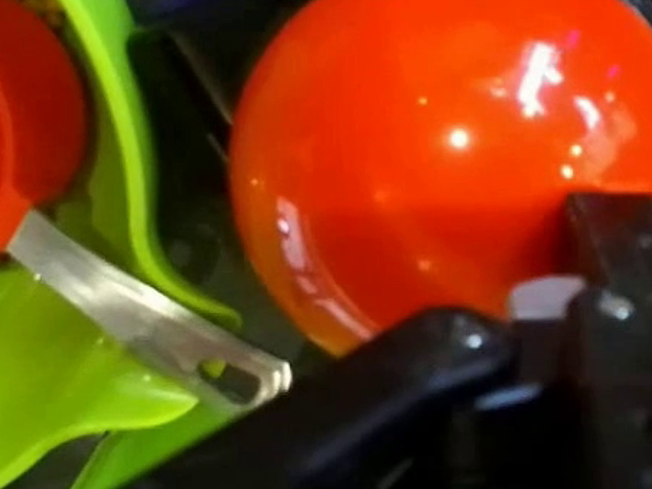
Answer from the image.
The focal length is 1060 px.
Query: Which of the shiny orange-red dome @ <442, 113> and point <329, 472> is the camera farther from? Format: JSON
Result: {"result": "shiny orange-red dome @ <442, 113>"}
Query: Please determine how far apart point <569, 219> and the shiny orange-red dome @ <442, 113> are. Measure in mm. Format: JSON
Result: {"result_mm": 26}
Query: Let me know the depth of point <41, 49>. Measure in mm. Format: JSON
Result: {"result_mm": 263}
